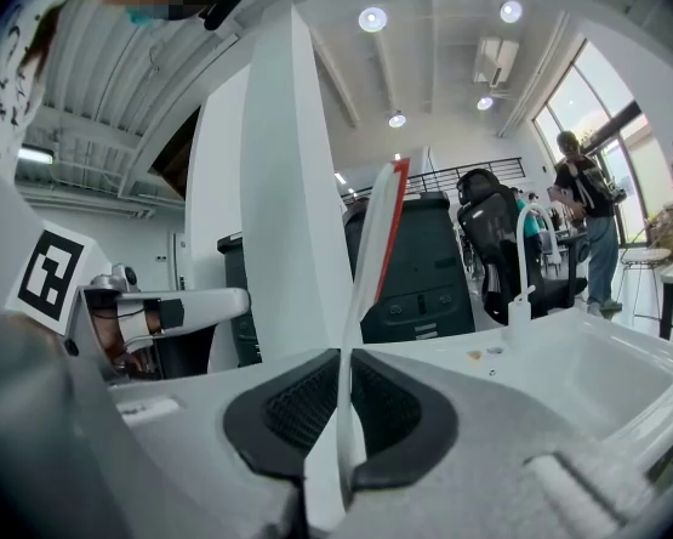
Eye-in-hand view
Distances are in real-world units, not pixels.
Q1. How far from the point at column 414, row 136 is the point at column 308, row 317? A rough figure will do.
A1. about 682 cm

Q2. Estimate the camera's range to the point at column 414, row 136. A rough figure will do.
A2. about 483 cm

Q3. The point at column 451, row 268: less than 100 cm from camera? True or false?
A3. true

Q4. How far into the scene is the point at column 308, row 317, counting from the camera? A rough figure will do.
A4. about 38 cm

Q5. What's the z-distance of the point at column 287, row 227 from the camera? A rough figure will do.
A5. about 39 cm

Q6. Measured from the camera, is the point at column 209, row 265 farther than the point at column 180, row 268? True or false?
A6. false

